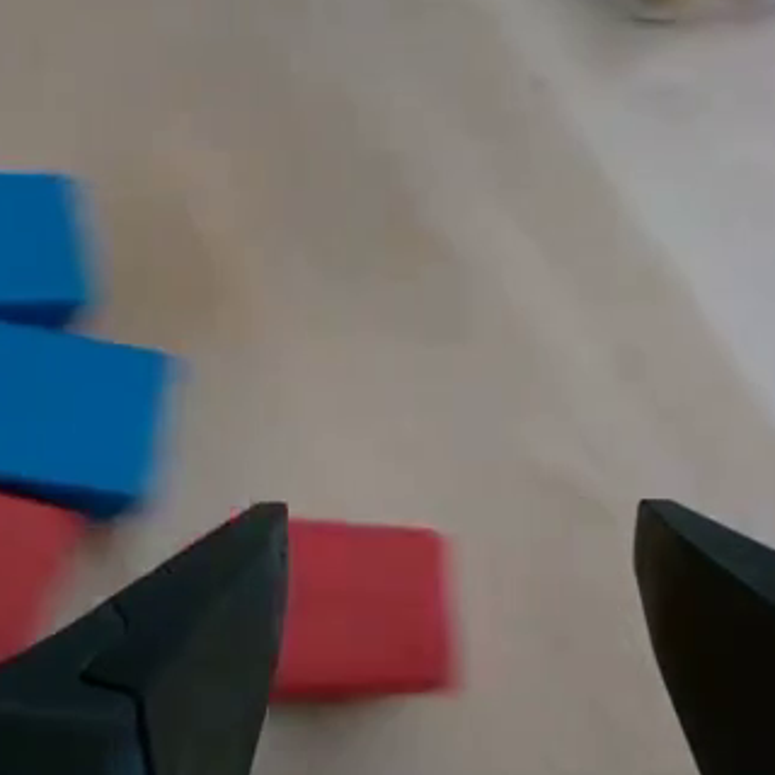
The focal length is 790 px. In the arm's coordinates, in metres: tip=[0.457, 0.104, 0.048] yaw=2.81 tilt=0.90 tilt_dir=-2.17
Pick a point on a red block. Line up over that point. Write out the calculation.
Red block: pixel (366, 609)
Where the gripper would land: (386, 594)
Gap right in the image ≈ -0.004 m
Gap up in the image ≈ -0.004 m
Image right, in the arm's axes = (cos(yaw), sin(yaw)) = (cos(2.81), sin(2.81)) = (-0.946, 0.326)
Image up, in the arm's axes = (-sin(yaw), cos(yaw)) = (-0.326, -0.946)
Move = gap right · image right + gap up · image up = -0.004 · (-0.946, 0.326) + (-0.004) · (-0.326, -0.946) = (0.005, 0.002) m
Goal = tip + move = (0.457, 0.104) + (0.005, 0.002) = (0.462, 0.106) m
Distance to move = √(0.005² + 0.002²) = 0.005 m
Lined up before the move (within 0.02 m)? 0.005 < 0.02, so yes
